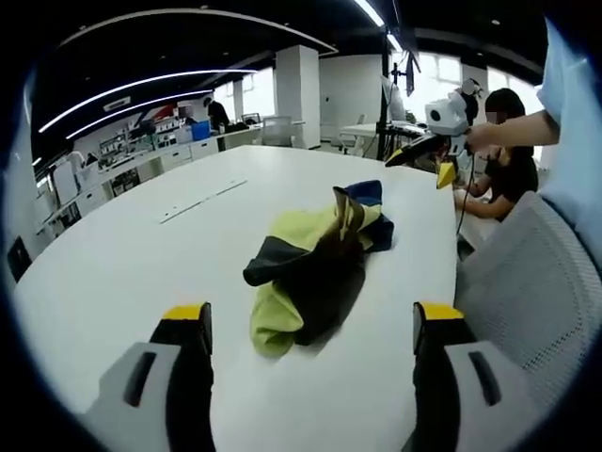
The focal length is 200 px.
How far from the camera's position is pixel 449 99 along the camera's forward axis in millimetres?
241

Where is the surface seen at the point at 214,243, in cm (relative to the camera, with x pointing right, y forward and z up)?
(-16.9, 32.1, -3.9)

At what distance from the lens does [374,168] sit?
66.8cm

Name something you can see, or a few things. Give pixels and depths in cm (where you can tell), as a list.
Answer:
- garment [315, 263]: 21.4 cm
- white desk [112, 272]

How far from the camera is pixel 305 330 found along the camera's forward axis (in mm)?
171

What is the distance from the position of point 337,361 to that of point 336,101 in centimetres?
536.6

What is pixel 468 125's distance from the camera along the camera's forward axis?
0.249m

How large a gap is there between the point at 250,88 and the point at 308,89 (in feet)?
7.932

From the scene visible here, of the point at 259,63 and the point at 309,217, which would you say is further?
the point at 259,63

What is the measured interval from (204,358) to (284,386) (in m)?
0.112

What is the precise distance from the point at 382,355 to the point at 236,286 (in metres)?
0.196

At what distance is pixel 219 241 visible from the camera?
324 millimetres

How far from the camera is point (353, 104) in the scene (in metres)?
4.240

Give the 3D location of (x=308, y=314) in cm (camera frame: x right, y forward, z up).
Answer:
(-0.2, 18.4, -9.3)

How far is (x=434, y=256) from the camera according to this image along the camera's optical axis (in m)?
0.273

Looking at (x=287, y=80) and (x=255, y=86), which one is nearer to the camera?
(x=287, y=80)

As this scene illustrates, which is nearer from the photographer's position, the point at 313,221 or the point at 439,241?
the point at 313,221

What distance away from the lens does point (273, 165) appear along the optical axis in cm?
71.9
